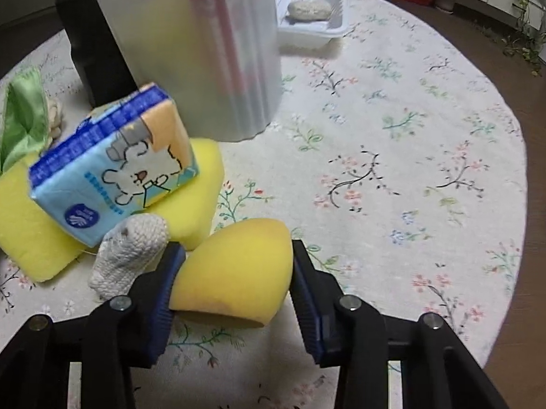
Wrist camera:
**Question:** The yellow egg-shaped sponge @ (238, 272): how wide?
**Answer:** ~3.6 cm

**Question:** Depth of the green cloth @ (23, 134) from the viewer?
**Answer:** ~15.5 cm

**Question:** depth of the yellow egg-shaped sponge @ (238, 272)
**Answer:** ~8.8 cm

